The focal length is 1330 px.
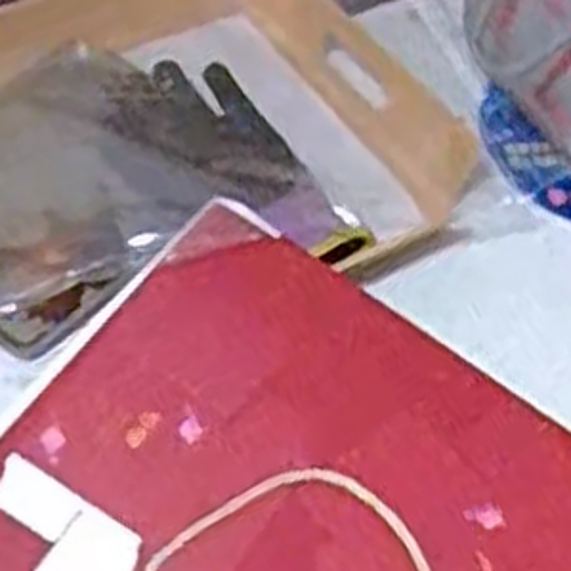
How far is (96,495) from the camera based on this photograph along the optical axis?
0.69 metres

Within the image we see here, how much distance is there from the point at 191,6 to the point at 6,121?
0.19m

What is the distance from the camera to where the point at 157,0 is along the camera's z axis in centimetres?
99.8

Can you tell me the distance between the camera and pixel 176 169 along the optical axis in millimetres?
848

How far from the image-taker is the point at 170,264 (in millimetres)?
754

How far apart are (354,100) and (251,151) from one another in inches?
4.19

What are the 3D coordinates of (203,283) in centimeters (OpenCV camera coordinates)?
(-4.6, -0.1, 75.0)

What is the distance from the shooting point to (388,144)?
2.883ft

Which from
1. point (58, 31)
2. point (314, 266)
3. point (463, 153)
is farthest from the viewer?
point (58, 31)

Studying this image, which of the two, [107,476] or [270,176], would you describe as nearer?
[107,476]

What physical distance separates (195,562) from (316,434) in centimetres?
9.7

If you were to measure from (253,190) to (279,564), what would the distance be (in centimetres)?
22.8

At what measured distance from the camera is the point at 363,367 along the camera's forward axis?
2.461 feet

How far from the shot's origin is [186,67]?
92.0cm

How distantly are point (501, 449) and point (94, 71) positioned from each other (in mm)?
392

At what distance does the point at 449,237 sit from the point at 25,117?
294 mm

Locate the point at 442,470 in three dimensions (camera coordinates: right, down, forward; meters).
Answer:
(0.085, 0.101, 0.721)

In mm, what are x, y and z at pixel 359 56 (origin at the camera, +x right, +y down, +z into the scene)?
(51, -155, 914)

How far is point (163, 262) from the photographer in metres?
0.76

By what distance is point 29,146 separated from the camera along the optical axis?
894mm

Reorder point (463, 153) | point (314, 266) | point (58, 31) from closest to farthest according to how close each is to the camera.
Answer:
1. point (314, 266)
2. point (463, 153)
3. point (58, 31)

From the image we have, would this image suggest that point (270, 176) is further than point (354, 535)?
Yes

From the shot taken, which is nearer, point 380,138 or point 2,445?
point 2,445
